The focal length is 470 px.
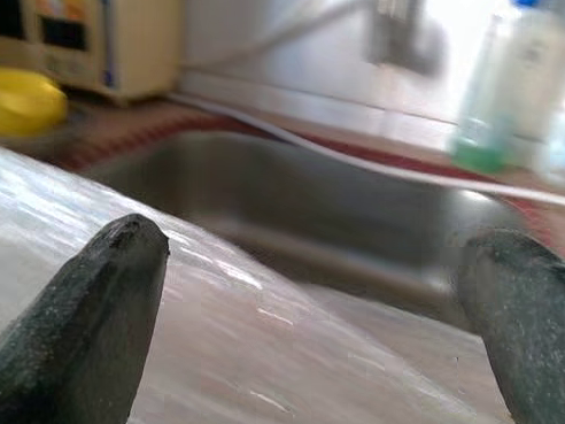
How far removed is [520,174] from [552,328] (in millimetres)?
540

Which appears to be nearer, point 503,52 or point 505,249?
point 505,249

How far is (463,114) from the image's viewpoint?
0.54m

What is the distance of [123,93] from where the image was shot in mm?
549

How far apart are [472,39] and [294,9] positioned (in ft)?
0.73

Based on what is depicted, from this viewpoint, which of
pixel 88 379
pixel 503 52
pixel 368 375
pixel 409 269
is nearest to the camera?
pixel 88 379

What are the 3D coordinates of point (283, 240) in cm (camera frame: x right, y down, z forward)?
(-0.1, 3.8, 61.5)

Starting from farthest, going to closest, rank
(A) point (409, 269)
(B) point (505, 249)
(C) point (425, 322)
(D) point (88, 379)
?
1. (A) point (409, 269)
2. (C) point (425, 322)
3. (B) point (505, 249)
4. (D) point (88, 379)

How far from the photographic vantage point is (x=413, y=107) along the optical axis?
600 millimetres

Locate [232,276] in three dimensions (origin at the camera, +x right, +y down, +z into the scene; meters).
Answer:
(-0.024, 0.030, 0.216)

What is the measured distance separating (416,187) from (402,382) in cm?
38.2

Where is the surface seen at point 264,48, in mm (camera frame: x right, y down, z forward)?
(-26, -222, 634)

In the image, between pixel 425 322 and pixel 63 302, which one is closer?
pixel 63 302

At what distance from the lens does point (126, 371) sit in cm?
7.5

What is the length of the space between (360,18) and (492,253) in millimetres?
551

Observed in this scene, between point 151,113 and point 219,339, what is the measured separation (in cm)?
45.0

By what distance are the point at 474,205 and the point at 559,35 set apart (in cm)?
19.8

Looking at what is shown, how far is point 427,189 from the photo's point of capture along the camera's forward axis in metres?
0.53

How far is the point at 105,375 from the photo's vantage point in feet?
0.22

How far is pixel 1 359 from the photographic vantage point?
0.06 m

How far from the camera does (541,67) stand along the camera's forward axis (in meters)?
0.50

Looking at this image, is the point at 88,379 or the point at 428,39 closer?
the point at 88,379

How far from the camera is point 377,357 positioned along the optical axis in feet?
0.60
